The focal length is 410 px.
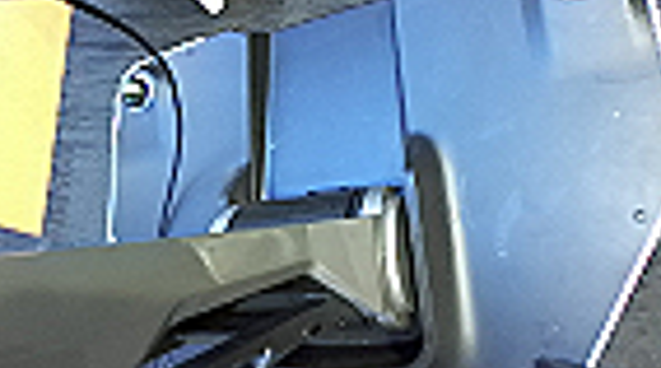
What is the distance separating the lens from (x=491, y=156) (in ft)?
1.25

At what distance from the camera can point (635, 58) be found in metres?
0.35

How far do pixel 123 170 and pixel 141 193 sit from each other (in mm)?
49

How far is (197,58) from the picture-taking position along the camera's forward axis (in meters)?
0.54

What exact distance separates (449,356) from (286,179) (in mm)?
259

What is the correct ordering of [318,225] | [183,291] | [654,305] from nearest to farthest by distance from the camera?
1. [183,291]
2. [318,225]
3. [654,305]

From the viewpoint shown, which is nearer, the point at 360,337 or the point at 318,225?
the point at 318,225

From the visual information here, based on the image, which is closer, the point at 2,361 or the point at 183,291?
the point at 2,361

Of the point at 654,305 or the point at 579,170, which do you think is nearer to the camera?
the point at 579,170

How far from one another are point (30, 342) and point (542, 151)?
38.2 centimetres

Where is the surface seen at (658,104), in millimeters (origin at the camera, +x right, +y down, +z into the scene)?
(279, -67, 338)

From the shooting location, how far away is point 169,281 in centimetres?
15.0

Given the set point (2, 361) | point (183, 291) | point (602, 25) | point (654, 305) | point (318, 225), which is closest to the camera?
point (2, 361)

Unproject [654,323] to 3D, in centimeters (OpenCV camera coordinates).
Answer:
(42.3, 18.3, 52.1)

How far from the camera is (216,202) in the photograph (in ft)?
1.63

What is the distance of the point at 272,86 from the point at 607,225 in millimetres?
402

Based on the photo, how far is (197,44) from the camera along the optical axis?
0.55 m

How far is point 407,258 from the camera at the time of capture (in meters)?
0.36

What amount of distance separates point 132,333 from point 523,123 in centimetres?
36.0

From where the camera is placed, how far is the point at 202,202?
0.50m

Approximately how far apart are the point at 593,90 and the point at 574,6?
0.08 metres

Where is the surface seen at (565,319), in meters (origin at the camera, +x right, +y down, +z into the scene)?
(0.199, 0.114, 0.340)

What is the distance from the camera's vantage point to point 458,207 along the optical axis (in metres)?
0.39
